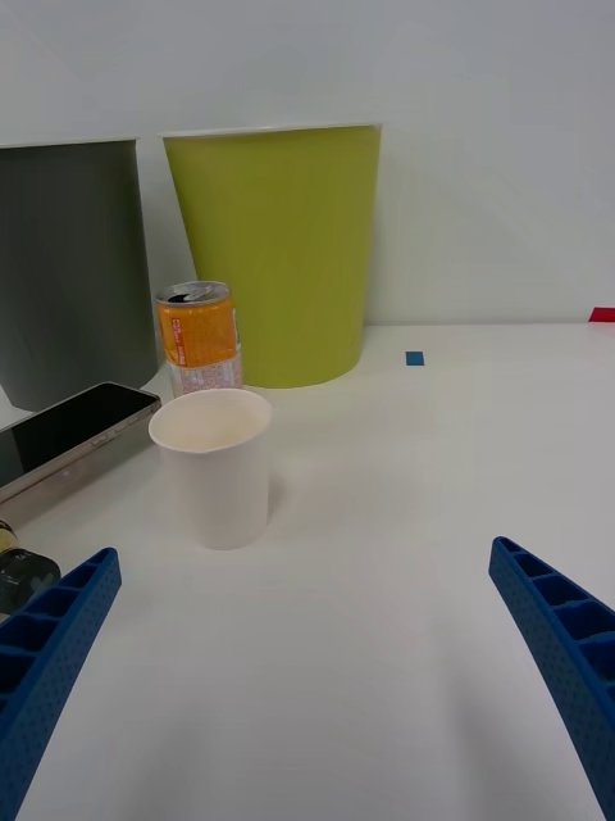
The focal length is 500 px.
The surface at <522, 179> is 16.5 cm above the tabletop.
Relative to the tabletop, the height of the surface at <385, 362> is 0.0 cm.
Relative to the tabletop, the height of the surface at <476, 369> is 0.0 cm.
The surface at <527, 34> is 29.1 cm above the tabletop.
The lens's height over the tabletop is 22.9 cm.
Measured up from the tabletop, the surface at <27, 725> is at 13.6 cm.
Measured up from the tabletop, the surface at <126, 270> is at 11.9 cm.
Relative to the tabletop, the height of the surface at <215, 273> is 11.4 cm.
